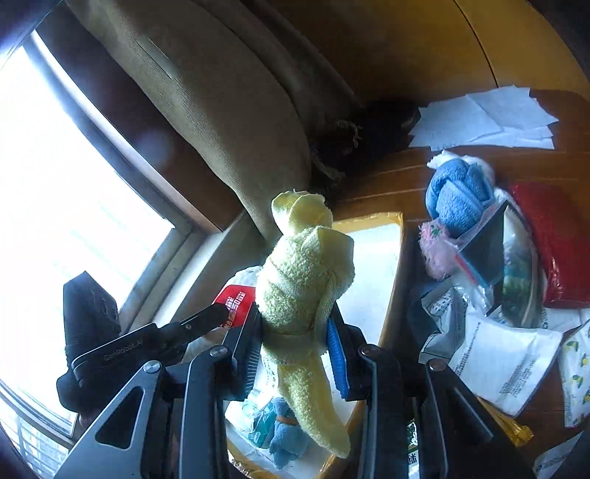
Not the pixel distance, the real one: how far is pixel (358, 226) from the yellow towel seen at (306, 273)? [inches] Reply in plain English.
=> Straight-line distance, pixel (358, 226) to the yellow towel seen at (306, 273): 6.0 inches.
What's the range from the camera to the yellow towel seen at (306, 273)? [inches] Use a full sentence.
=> Measured from the camera, the yellow towel seen at (306, 273) is 4.2 inches away.
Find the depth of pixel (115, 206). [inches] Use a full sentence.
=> The camera is separated from pixel (115, 206) by 14.4 inches.
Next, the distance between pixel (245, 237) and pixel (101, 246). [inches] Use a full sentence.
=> The distance of pixel (245, 237) from pixel (101, 246) is about 12.8 inches.
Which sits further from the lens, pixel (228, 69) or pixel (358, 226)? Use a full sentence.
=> Comparing pixel (228, 69) and pixel (358, 226), the more distant object is pixel (228, 69).
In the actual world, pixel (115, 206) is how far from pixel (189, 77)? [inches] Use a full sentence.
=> As the crow flies, pixel (115, 206) to pixel (189, 77) is 12.0 inches.
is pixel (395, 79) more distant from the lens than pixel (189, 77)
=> Yes
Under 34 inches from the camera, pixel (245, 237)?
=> Yes
